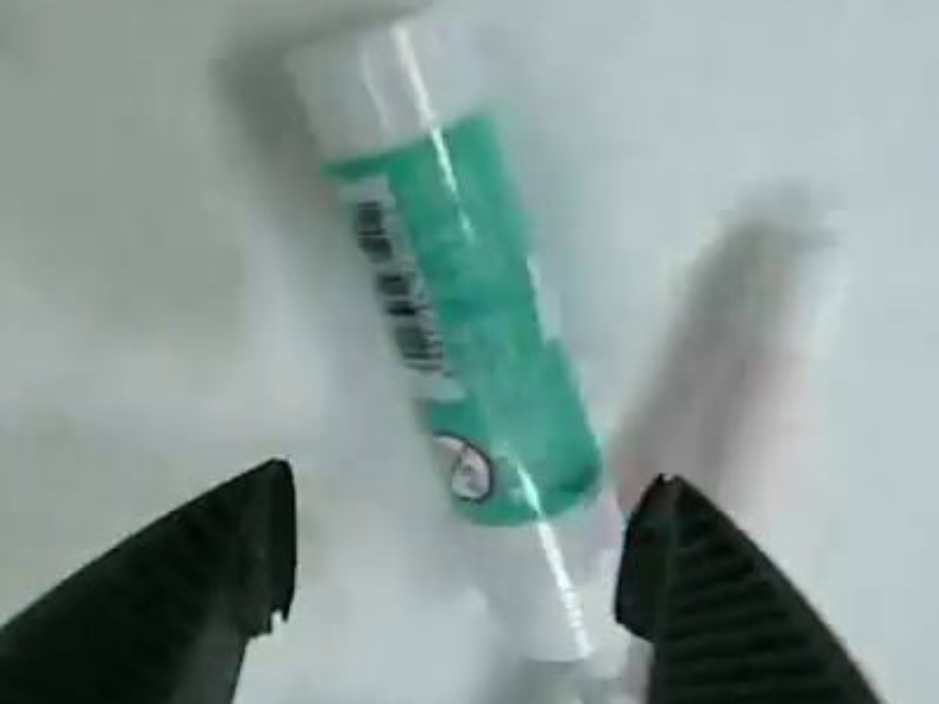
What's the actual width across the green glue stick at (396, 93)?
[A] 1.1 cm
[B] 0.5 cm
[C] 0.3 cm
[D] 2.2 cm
D
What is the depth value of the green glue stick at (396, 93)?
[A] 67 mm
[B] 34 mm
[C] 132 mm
C
